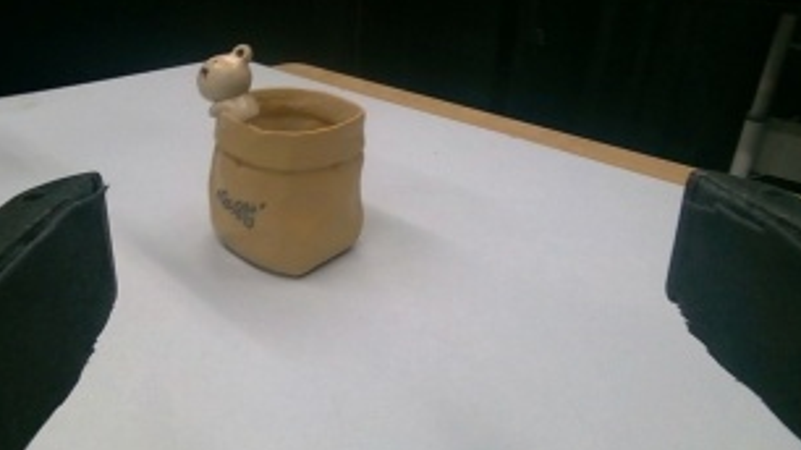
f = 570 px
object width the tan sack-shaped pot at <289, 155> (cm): 7.7
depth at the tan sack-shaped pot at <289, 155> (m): 0.261
